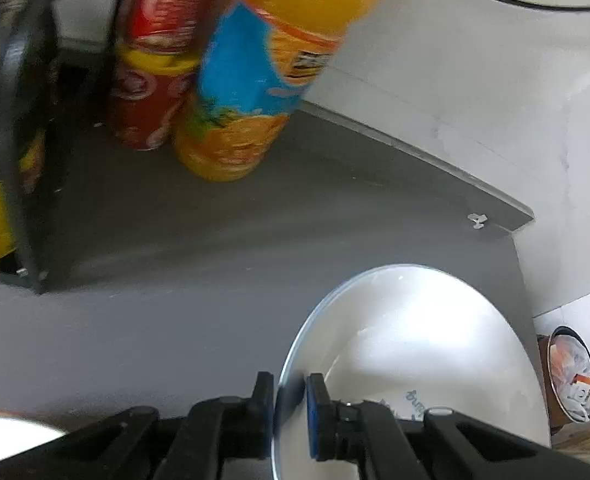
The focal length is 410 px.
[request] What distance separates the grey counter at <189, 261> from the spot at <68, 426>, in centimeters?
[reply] 15.6 cm.
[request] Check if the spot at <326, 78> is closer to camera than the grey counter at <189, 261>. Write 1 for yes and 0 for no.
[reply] 0
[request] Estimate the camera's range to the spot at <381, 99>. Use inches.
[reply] 15.4 in.
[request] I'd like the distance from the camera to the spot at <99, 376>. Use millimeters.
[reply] 239 mm.
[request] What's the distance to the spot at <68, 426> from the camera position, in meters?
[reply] 0.212 m.
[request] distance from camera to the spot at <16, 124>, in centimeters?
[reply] 12.6 cm.
